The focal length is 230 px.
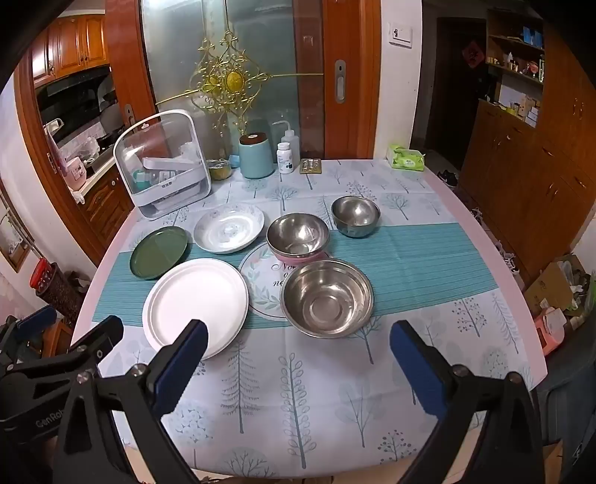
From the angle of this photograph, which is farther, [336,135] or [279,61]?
[336,135]

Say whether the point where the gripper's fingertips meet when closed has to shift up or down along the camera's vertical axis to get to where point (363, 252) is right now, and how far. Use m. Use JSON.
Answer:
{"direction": "up", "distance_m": 0.044}

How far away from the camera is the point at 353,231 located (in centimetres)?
46.9

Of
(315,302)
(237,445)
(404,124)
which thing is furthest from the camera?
(404,124)

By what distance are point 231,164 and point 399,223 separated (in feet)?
1.961

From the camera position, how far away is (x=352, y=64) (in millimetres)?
524

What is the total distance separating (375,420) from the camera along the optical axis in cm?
25.7

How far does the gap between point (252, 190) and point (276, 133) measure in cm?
23.6

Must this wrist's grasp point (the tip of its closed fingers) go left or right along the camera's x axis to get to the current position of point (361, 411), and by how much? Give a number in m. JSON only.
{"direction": "right", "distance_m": 0.091}

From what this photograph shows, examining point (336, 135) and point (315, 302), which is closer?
point (315, 302)

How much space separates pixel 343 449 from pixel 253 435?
131 mm

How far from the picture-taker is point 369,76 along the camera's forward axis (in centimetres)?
54.4

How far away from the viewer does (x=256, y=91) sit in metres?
0.597

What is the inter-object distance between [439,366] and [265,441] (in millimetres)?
300

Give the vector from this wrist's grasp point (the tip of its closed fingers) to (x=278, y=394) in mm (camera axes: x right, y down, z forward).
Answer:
(-32, 169, 166)

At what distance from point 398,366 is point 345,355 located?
3.53 inches

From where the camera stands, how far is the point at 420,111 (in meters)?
2.279

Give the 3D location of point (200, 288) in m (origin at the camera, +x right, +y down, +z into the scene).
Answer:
(-0.197, 0.065, 0.425)

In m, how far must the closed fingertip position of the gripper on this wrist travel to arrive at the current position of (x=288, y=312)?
0.213

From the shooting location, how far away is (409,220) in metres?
0.537

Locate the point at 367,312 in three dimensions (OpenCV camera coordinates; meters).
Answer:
(0.105, 0.085, 0.329)

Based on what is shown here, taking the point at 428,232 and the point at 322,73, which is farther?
the point at 322,73

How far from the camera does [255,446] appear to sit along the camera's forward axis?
0.237m

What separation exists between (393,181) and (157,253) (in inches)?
28.55

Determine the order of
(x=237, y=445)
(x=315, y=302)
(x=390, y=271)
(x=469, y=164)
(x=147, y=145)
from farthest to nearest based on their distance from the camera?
(x=469, y=164) → (x=147, y=145) → (x=390, y=271) → (x=315, y=302) → (x=237, y=445)

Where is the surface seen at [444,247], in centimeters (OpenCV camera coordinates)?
(35.2, -2.2, 46.9)

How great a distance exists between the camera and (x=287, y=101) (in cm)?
64.9
